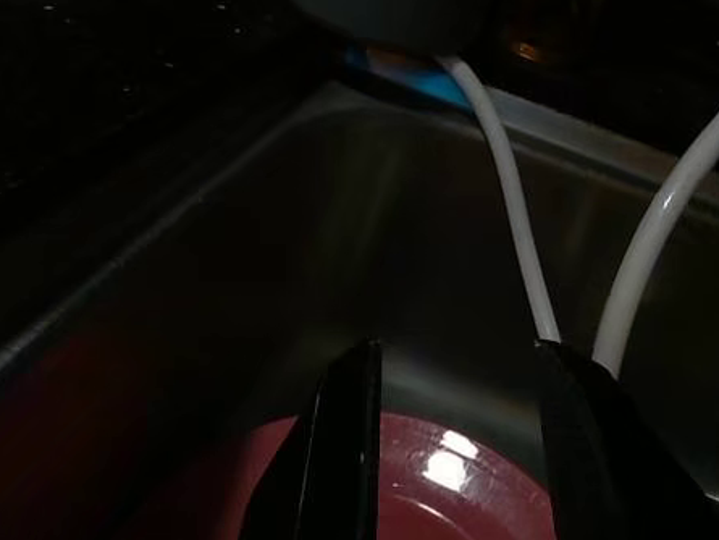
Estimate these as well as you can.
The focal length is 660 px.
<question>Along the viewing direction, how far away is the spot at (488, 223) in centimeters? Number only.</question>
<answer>36.2</answer>
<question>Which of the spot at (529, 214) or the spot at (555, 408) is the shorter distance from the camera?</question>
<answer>spot at (555, 408)</answer>
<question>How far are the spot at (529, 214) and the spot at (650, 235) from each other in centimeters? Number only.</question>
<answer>13.4</answer>
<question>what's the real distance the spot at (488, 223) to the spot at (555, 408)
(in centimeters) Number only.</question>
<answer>27.5</answer>
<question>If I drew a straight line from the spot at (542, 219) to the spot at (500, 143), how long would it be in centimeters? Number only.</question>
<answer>5.2</answer>
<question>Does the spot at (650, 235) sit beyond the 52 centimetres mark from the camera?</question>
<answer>No.</answer>
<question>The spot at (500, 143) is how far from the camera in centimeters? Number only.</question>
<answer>33.7</answer>
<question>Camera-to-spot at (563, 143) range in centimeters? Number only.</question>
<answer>34.7</answer>
